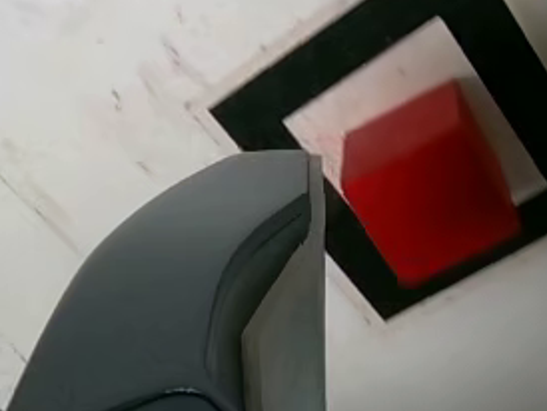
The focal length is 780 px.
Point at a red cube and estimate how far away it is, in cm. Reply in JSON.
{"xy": [432, 180], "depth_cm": 21.5}
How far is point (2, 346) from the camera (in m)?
0.325
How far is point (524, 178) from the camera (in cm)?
26.0
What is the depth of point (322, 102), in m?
0.253
